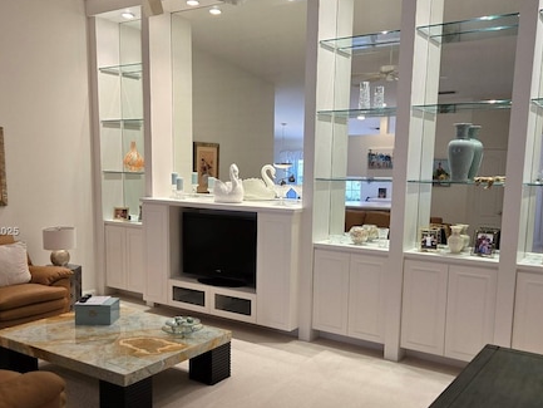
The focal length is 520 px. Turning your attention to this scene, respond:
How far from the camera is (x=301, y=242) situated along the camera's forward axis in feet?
14.8

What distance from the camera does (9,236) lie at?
494 cm

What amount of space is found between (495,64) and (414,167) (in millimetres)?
1234

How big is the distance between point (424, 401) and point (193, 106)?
3.75 meters

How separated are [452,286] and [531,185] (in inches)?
35.8

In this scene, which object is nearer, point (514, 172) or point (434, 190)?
point (514, 172)

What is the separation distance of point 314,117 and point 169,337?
2153 millimetres

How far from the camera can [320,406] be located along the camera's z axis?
330 centimetres

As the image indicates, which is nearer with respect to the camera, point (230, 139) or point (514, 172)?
point (514, 172)

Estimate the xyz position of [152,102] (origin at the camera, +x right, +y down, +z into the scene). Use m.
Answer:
(-1.23, -1.04, 5.37)

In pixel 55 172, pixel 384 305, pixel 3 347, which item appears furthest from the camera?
pixel 55 172

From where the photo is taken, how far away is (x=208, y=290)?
4956 millimetres

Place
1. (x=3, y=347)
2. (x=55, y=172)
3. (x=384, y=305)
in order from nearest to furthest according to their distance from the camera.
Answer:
(x=3, y=347) → (x=384, y=305) → (x=55, y=172)

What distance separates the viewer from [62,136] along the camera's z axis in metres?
5.55

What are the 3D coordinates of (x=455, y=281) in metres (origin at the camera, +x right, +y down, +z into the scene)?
(1.37, 0.58, 3.85)

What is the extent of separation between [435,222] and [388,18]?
81.9 inches

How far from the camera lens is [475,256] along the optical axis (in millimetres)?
3868

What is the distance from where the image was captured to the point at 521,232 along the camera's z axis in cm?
368

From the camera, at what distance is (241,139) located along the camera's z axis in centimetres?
546

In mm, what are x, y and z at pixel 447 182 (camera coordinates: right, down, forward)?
(1372, -163, 4088)

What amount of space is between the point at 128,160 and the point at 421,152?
128 inches

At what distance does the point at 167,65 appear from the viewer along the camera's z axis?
216 inches
